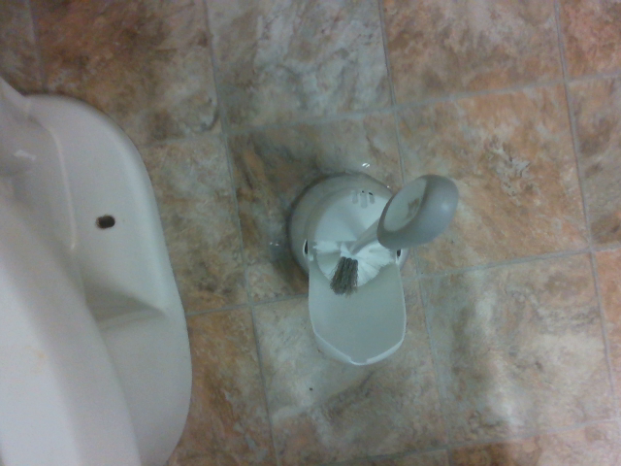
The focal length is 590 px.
Where along the depth axis is pixel <390, 440>, counting from the camera?
[A] 67.4 centimeters [B] 117.5 centimeters
Answer: A
Estimate how far from the lens pixel <283, 436> is.
[A] 14.6 centimeters [B] 145.1 centimeters [C] 67.4 centimeters [D] 31.3 centimeters
Answer: C
If I drew a straight line from pixel <351, 391> to pixel <390, 440>, how long would it be?
[A] 7.0 centimeters [B] 11.8 centimeters
Answer: A
Say the depth of pixel <544, 279>.
[A] 66.8 centimeters [B] 31.6 centimeters [C] 15.0 centimeters
Answer: A
Estimate the distance between the camera and pixel <290, 385>.
[A] 32.4 centimeters [B] 67.4 centimeters
Answer: B
Find the distance between pixel <59, 206> and the camera.
[A] 310.4 centimeters [B] 64.8 centimeters [C] 141.8 centimeters
Answer: B
please estimate depth for pixel <351, 391>
[A] 125.0 centimeters [B] 429.8 centimeters [C] 67.4 centimeters [D] 231.8 centimeters
Answer: C
